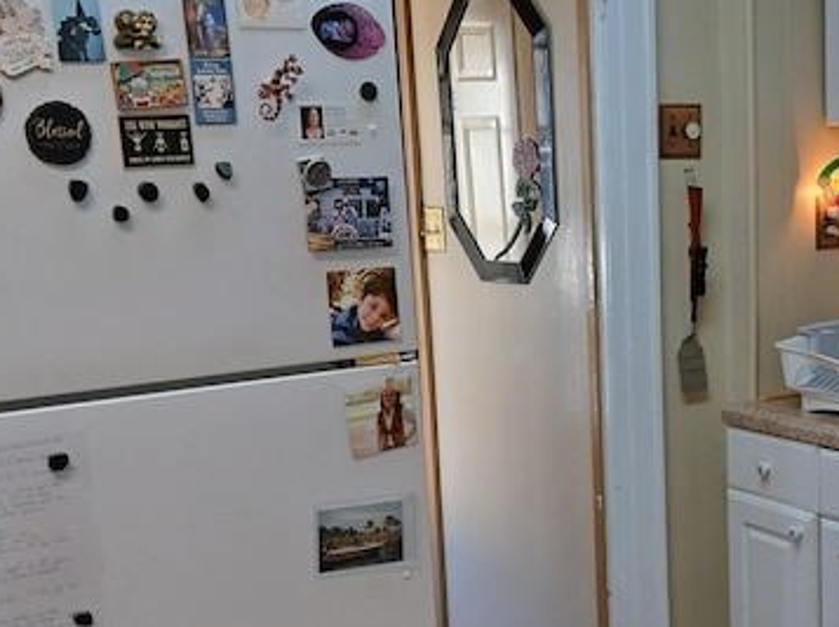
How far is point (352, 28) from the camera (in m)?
1.980
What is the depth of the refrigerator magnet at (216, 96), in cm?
188.0
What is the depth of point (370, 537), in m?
2.041
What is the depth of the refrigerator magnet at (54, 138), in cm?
177.1
